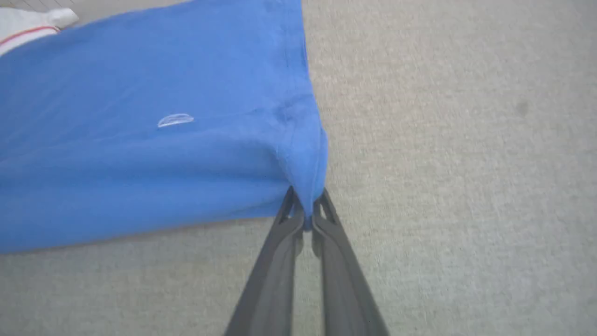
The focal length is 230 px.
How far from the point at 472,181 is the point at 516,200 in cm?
2.9

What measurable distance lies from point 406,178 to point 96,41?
10.24 inches

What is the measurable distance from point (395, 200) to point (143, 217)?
0.521 ft

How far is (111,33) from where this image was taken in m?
0.178

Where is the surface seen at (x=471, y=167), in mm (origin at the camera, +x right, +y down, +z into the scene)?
(117, -1, 151)

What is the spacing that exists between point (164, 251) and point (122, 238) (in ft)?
0.113

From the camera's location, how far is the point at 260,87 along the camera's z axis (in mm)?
164

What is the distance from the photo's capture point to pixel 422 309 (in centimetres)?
13.0

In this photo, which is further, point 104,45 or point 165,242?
point 104,45

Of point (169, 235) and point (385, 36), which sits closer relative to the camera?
point (169, 235)

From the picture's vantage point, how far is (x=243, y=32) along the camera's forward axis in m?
0.177

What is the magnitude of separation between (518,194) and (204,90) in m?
0.223

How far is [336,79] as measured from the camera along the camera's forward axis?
0.604ft

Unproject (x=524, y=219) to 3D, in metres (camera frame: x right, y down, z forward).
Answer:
(0.143, 0.032, 0.138)

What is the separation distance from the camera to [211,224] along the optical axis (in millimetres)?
156

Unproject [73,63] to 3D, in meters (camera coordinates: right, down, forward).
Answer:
(-0.177, -0.083, 0.172)

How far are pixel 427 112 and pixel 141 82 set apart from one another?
0.213m

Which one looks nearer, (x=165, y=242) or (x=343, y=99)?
(x=165, y=242)

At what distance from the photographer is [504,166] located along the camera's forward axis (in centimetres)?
14.9

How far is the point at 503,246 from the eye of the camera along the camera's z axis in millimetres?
135

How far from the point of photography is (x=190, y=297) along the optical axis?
143 mm
